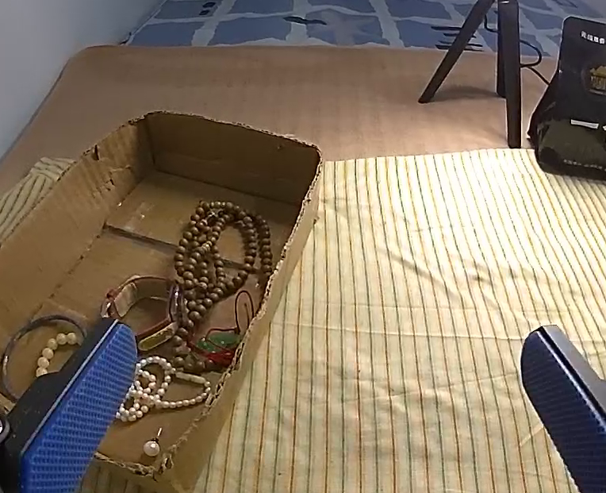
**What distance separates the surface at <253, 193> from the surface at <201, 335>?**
14.3 centimetres

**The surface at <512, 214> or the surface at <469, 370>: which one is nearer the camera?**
the surface at <469, 370>

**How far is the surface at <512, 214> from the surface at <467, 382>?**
17.3 centimetres

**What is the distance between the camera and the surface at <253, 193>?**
40.3 centimetres

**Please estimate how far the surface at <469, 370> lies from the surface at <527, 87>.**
43.9 centimetres

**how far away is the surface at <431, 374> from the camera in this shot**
29.2 centimetres

